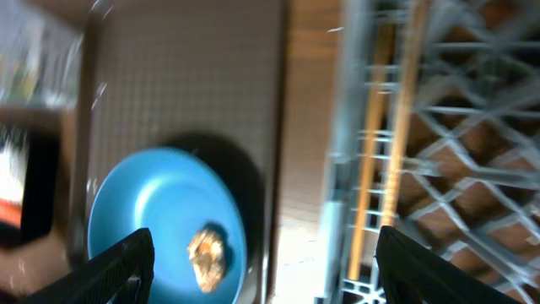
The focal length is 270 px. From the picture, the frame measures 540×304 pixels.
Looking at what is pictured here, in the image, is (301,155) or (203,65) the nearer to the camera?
(301,155)

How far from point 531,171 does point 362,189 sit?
5.01 inches

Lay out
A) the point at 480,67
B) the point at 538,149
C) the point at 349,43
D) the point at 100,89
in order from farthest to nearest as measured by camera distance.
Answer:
the point at 100,89 > the point at 480,67 > the point at 538,149 > the point at 349,43

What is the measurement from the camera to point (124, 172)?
1.013 feet

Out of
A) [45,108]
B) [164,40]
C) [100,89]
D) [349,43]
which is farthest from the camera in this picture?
[45,108]

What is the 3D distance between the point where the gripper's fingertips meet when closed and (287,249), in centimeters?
21.0

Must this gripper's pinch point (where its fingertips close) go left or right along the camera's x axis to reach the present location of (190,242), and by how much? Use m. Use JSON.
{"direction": "left", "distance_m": 0.085}

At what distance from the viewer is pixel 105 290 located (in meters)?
0.07

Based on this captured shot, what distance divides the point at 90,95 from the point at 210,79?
0.651 feet

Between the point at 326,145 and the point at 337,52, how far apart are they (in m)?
0.10

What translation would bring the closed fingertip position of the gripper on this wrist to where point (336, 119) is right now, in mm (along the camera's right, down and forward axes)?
(46, -55, 87)

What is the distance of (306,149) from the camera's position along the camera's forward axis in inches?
11.31

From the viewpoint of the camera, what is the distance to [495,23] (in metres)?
0.23

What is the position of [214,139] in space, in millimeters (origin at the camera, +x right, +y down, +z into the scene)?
(-62, -13, 322)

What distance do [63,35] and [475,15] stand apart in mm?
474

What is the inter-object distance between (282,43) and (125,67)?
22.4 cm

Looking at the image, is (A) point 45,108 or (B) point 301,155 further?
(A) point 45,108

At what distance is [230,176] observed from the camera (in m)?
0.31

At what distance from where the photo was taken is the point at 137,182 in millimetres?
324

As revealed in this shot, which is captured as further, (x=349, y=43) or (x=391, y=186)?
(x=391, y=186)

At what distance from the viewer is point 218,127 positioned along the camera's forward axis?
321 millimetres

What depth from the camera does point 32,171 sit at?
385mm

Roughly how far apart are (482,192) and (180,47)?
35.6 cm

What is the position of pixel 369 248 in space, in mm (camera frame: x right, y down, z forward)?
(97, 93, 258)

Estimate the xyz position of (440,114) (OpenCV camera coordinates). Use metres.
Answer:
(0.153, -0.032, 0.240)

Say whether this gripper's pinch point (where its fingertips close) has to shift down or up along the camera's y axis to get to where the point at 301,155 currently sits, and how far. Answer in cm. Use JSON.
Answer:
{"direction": "up", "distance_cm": 2.9}

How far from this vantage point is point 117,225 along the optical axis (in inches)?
12.94
